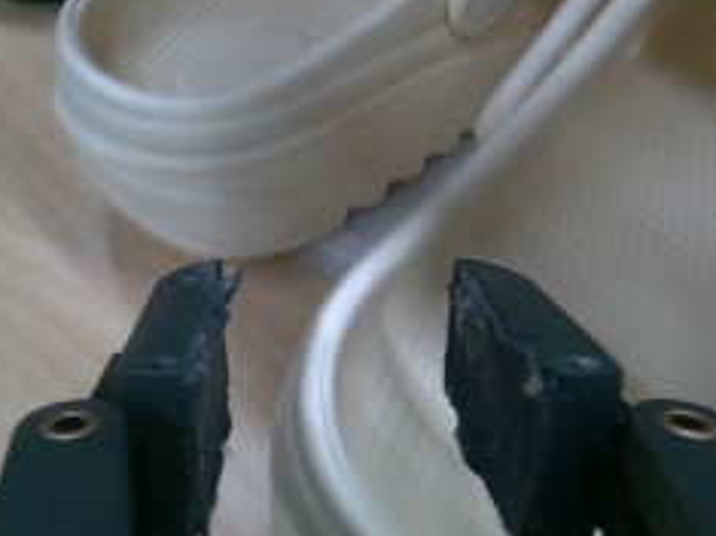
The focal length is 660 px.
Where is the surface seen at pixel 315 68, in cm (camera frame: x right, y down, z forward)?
(-1.0, -4.3, 14.5)

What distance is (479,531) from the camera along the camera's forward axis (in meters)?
0.142

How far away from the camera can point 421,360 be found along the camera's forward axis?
0.555 feet

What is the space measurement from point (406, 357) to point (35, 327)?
0.339ft

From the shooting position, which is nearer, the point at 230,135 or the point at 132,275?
the point at 230,135

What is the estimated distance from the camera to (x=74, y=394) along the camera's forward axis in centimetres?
16.7

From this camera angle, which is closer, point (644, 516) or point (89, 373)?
point (644, 516)

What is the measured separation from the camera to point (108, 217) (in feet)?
0.658

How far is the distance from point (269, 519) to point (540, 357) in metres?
0.097

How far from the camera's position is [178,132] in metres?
0.141

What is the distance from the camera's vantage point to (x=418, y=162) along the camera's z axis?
191 mm

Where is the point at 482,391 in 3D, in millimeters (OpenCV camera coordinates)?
(16, 17, 91)

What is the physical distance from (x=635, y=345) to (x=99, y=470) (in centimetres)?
14.5

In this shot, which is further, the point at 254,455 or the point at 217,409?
the point at 254,455

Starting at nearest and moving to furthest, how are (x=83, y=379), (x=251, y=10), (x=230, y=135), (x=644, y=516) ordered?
(x=644, y=516) < (x=230, y=135) < (x=83, y=379) < (x=251, y=10)

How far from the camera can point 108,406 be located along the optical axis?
0.069 meters

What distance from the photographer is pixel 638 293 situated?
0.181 meters

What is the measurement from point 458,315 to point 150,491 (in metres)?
0.051

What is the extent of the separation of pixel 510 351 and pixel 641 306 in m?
0.111

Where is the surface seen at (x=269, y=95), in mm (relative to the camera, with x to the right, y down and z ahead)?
(-19, -37, 142)

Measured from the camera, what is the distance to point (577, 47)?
0.508ft

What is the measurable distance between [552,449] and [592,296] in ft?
0.365

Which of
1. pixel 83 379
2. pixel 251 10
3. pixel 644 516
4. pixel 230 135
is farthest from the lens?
pixel 251 10
